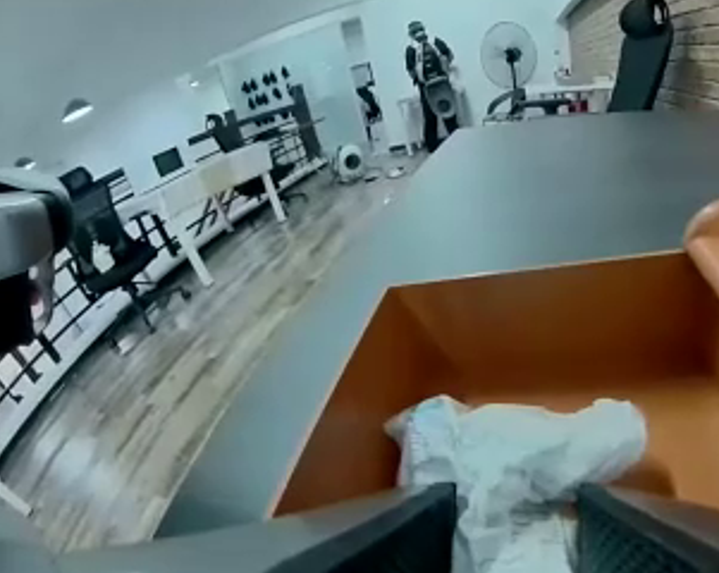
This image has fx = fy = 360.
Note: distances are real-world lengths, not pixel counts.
What's the as-the-crow-flies distance from the spot at [345, 27] to the spot at [543, 39]? Round it.

roughly 250 cm

Ranking the spot at [275, 228] and the spot at [290, 361] by distance from the camera, which comes out farther?

the spot at [275, 228]

depth check: the spot at [345, 27] vs the spot at [550, 564], which is farther

the spot at [345, 27]

What distance separates the spot at [543, 39] from the camera? Round it.

roughly 327 cm

Would the spot at [392, 25] be more than 200 cm from the camera in this shot?

yes

How far off is the spot at [495, 356] from whoever took this picture? Round it.

roughly 15 cm

